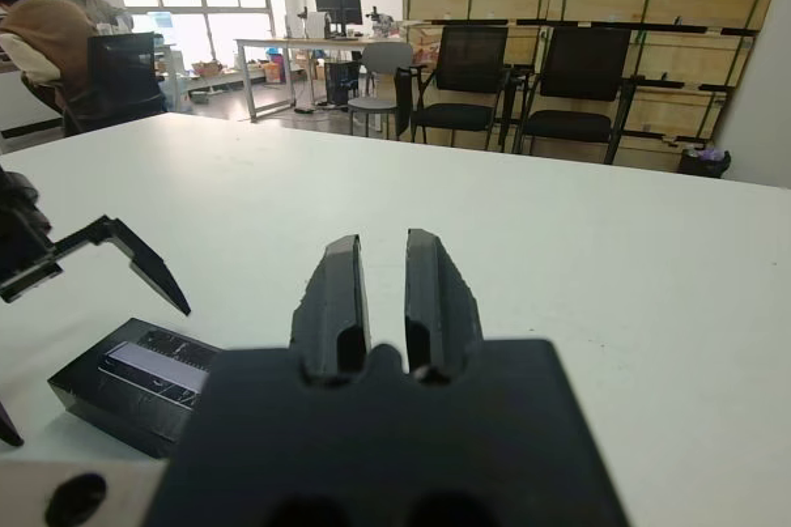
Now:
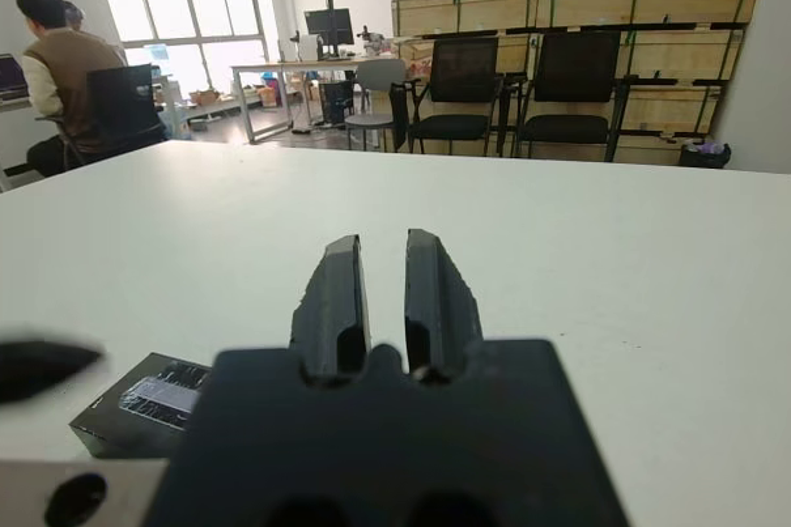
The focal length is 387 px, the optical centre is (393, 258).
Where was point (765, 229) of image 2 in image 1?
[745, 240]
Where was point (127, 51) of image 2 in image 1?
[133, 16]
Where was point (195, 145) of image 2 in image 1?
[193, 120]
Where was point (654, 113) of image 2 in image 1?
[658, 115]
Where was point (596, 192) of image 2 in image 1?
[586, 194]
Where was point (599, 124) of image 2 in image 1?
[602, 123]
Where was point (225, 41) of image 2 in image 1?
[231, 12]
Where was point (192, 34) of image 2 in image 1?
[198, 4]
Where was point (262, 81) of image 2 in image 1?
[266, 56]
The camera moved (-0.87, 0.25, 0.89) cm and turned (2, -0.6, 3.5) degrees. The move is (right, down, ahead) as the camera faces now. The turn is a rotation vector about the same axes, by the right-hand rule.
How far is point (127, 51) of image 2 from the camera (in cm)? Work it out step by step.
In image 1: (133, 16)
Lens distortion: small
Without the rotation = (133, 16) rotated by (-2, 0.6, -3.5) degrees = (130, 52)
Disparity in x = 130 - 127 = 3 px, too small to triangulate
Estimated depth: about 370.5 cm
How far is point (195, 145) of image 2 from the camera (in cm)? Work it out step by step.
In image 1: (193, 120)
Lens distortion: small
Without the rotation = (193, 120) rotated by (-2, 0.6, -3.5) degrees = (193, 148)
Disparity in y = 148 - 145 = 3 px, too small to triangulate
Estimated depth: about 83.8 cm
